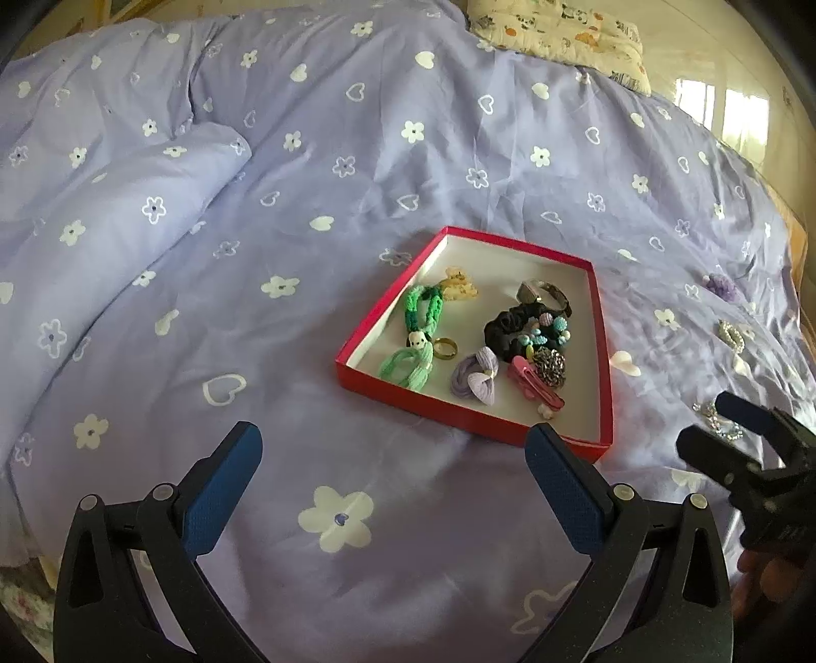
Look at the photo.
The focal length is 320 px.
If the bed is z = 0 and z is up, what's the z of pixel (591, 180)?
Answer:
10.9 cm
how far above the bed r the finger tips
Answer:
7.7 cm
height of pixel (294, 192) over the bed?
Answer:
3.5 cm
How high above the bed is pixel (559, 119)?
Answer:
21.3 cm
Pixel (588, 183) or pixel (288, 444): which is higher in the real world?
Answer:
pixel (588, 183)
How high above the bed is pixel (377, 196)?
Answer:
3.1 cm
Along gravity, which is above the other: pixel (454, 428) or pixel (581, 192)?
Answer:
pixel (581, 192)
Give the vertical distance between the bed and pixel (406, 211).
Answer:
1.9 cm
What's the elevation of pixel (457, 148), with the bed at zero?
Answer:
11.4 cm
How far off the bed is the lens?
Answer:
19.1 cm
